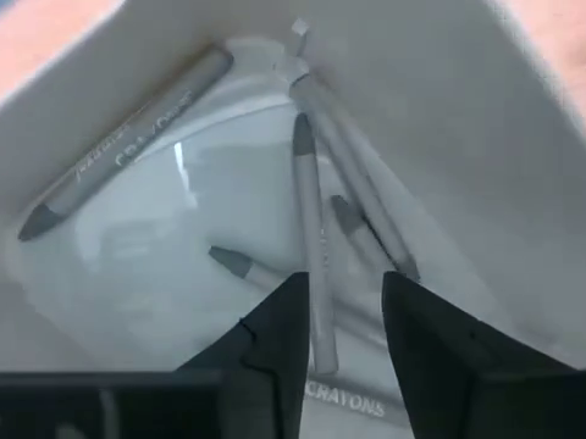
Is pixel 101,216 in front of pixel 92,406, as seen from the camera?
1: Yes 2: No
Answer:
2: No
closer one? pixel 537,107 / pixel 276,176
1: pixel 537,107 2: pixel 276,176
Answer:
1: pixel 537,107
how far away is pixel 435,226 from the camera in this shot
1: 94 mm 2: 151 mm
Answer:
2: 151 mm
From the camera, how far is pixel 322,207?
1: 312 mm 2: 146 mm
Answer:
2: 146 mm
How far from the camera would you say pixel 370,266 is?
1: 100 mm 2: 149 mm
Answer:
2: 149 mm
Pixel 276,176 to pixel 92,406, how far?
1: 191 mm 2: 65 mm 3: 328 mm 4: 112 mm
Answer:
4: 112 mm
